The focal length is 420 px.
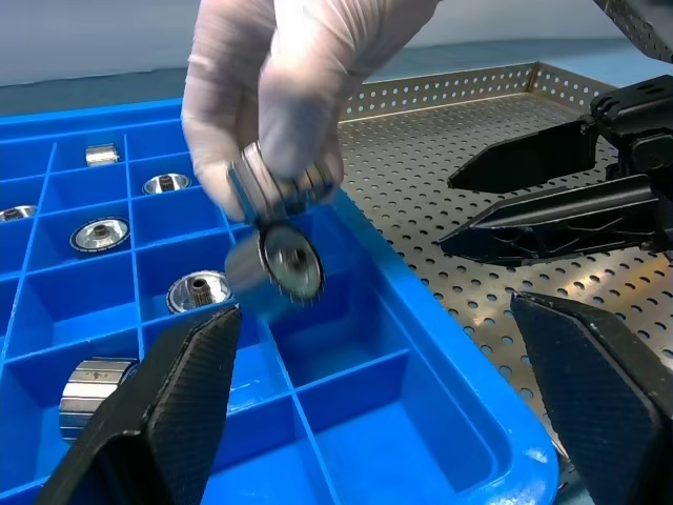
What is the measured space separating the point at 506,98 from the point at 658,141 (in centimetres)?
51.4

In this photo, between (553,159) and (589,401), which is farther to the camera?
(553,159)

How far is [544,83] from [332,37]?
1.956 feet

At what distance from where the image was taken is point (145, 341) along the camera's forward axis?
0.182 m

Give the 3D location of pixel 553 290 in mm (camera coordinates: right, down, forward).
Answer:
(157, 24, 301)

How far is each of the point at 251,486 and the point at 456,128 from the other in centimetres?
45.9

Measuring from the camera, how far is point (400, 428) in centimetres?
19.0

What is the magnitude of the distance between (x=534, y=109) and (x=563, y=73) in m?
0.057

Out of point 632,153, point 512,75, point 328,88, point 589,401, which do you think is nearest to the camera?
point 589,401

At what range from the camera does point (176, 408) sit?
0.067 m

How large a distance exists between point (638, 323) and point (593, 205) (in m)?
0.192

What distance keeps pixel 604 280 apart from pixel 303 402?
265 millimetres

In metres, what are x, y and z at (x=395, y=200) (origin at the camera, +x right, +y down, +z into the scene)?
(0.053, -0.053, 0.382)

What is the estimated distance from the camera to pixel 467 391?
14.1 centimetres

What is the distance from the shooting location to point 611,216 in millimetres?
140

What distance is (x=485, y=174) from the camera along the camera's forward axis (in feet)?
0.704

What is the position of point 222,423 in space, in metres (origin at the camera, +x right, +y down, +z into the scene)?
(-0.025, 0.035, 0.088)

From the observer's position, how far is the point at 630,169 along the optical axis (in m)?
0.152

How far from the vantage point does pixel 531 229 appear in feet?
0.470

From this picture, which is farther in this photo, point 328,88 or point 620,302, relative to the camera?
point 620,302

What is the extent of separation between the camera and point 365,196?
0.385 m

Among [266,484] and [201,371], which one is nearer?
[201,371]

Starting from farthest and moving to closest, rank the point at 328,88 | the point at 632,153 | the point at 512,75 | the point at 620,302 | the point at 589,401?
the point at 512,75, the point at 620,302, the point at 632,153, the point at 328,88, the point at 589,401
